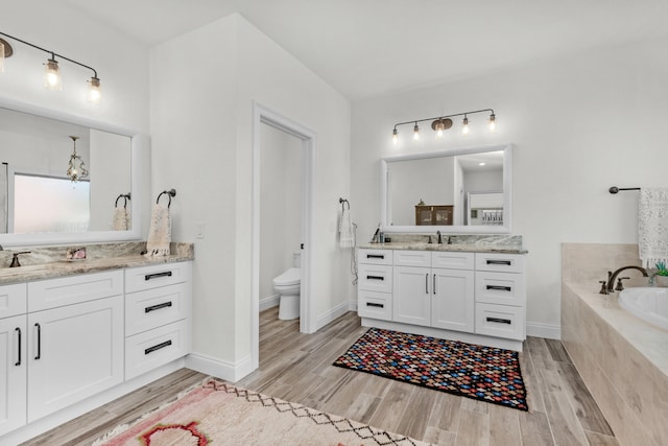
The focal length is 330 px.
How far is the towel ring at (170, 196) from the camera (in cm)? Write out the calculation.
Endpoints: (155, 203), (176, 190)
Actual size: about 19.3 cm
Size in the image = sqrt((176 - 155)^2 + (203 - 190)^2) = 25 px
Depth = focal length * actual size / size in the image = 330 * 19.3 / 25 = 254.8 cm
